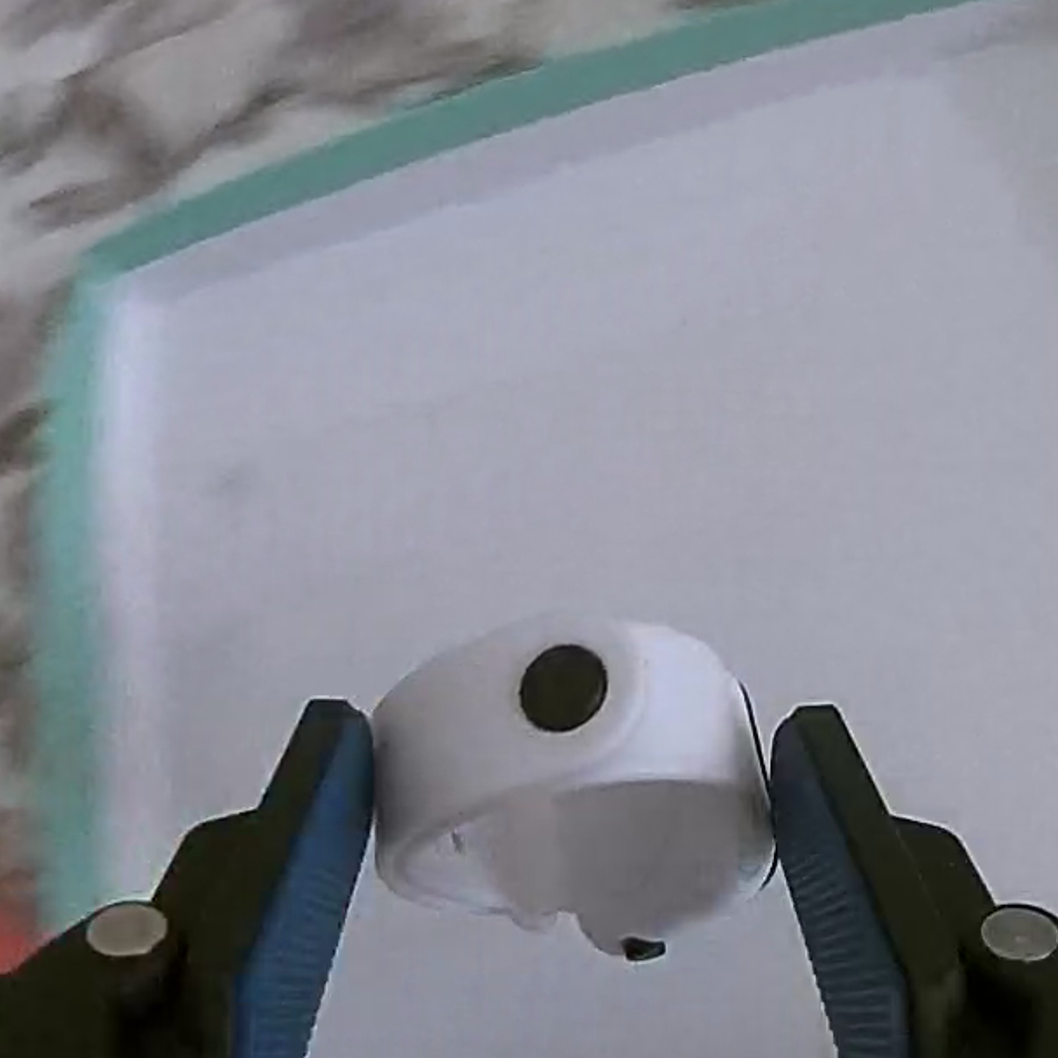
What gripper opening do I need for the white round gadget at x=555, y=762, in meters? Return JSON.
=> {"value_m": 0.042}
How far back from the lens is the white round gadget at x=555, y=762, in meters? Return JSON.
=> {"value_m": 0.101}
